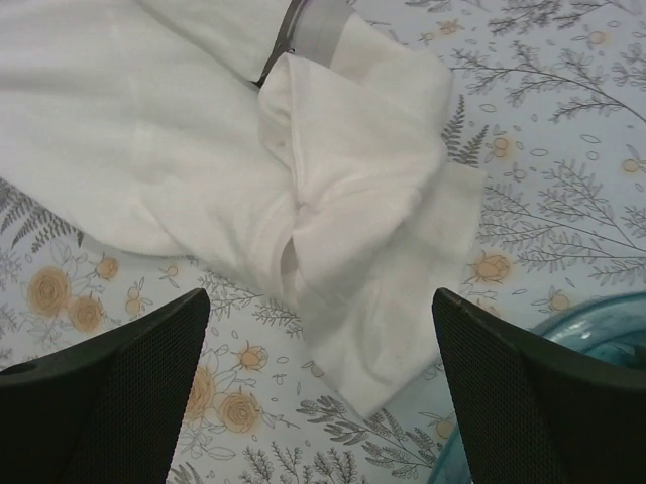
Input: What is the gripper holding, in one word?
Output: Nothing
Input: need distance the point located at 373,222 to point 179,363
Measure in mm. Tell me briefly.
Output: It comes to 136 mm.
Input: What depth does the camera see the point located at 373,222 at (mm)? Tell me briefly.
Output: It's roughly 223 mm from the lens.
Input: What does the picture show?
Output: A crumpled white cloth lies on a pale surface printed with flowers and leaves, with a teal rounded object at the lower right and two dark gripper fingers in the foreground.
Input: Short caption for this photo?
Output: White cloth on floral fabric
